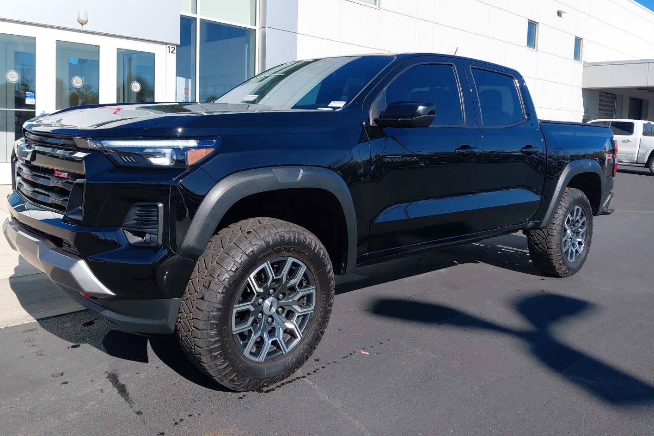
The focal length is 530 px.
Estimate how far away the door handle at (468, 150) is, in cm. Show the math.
Edges: (454, 150), (478, 150)
Real size ≈ 16.3 cm
Size in the image = 478 - 454 = 24 px
Distance from the camera = focal length * real size / size in the image = 530 * 16.3 / 24 = 360.0 cm
